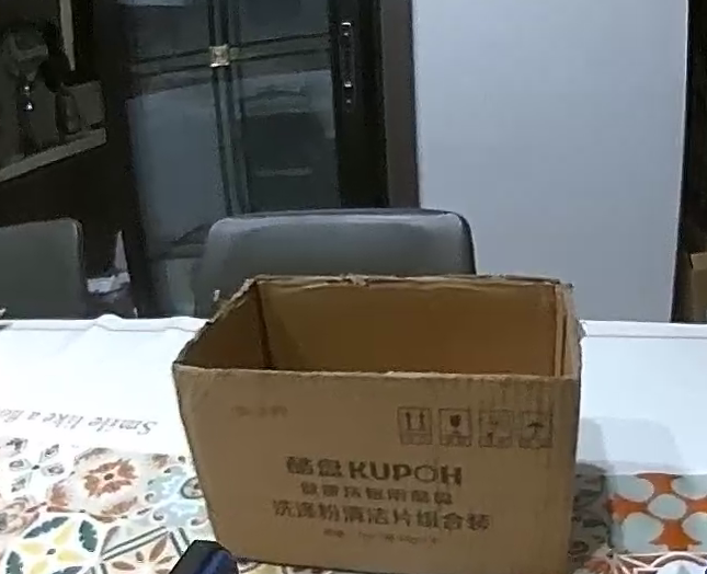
Checking: how far is point 542,494 from my camera right now? about 0.35 m
which one is more distant point 12,411 or point 462,136 point 462,136
Report the point-to-point distance between point 462,136 and point 167,215. about 0.86 m
Need to know the nearer one: point 558,285 or point 167,215. point 558,285
Is point 155,1 nearer than 0.9 m to the camera or not? True or false? false
What's the range from the camera to point 580,274? about 1.51 m
